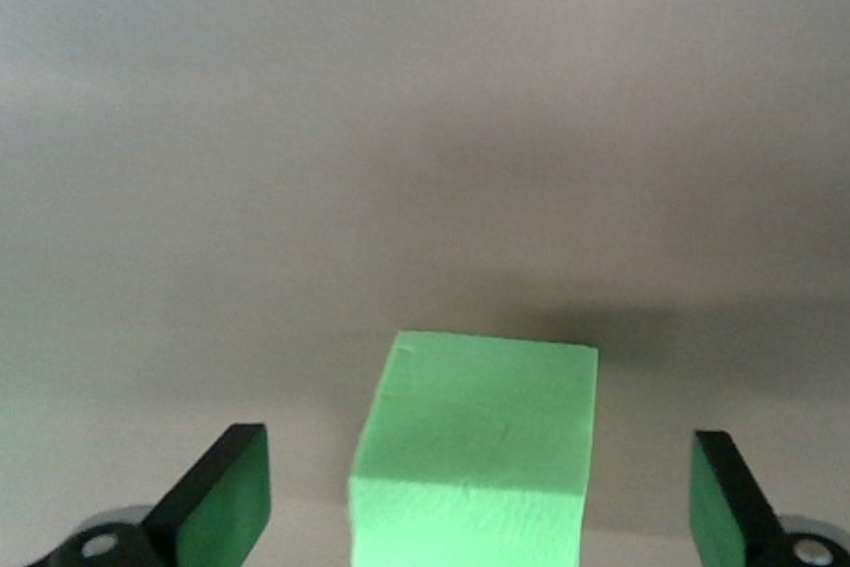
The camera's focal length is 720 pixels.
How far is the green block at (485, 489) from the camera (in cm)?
17.0
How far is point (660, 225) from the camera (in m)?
0.196
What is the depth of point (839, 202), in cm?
18.9
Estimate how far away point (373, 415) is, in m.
0.186
